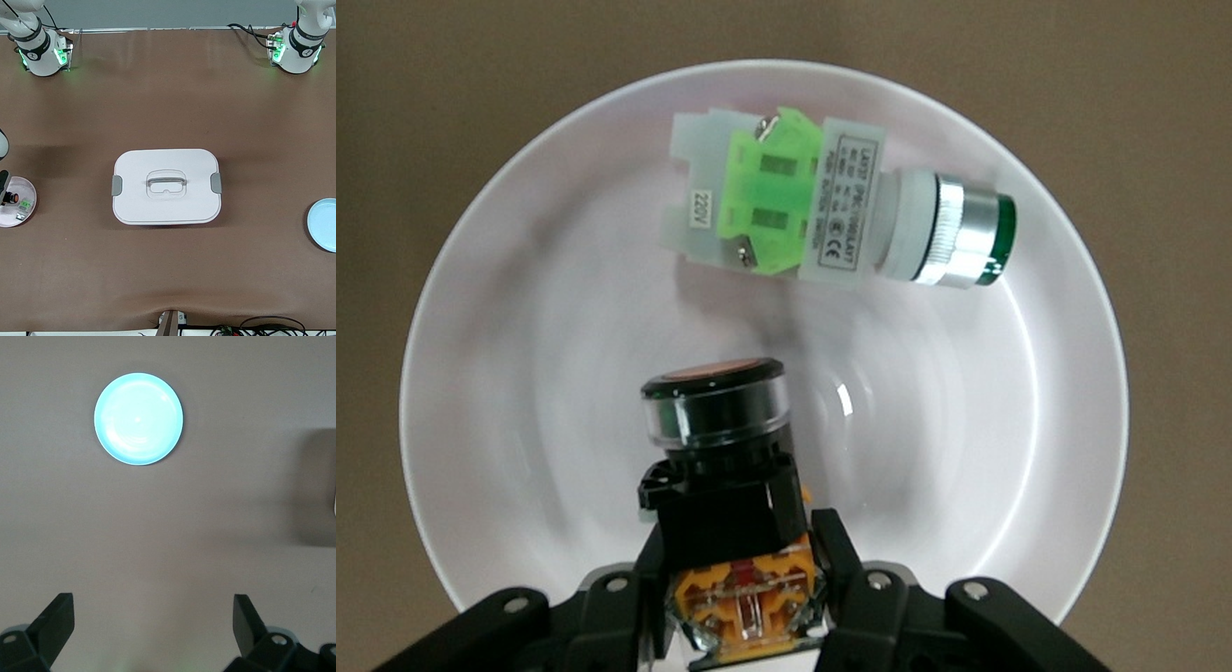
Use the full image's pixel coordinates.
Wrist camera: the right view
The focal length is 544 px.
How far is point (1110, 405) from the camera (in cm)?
14.0
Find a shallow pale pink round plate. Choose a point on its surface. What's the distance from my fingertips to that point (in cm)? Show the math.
Where the fingertips would meet: at (752, 535), depth ≈ 16.4 cm
Shallow pale pink round plate: at (519, 364), depth ≈ 14.9 cm
Ahead = object depth − fingertip depth = 14.9 − 16.4 = -1.5 cm
Right of the fingertips ≈ -6.3 cm
Down from the fingertips ≈ -5.3 cm
Distance = √(ahead² + right² + down²) = √((-1.5)² + (-6.3)² + (-5.3)²) = 8.4 cm
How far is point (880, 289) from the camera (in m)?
0.150
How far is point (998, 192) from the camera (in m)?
0.126
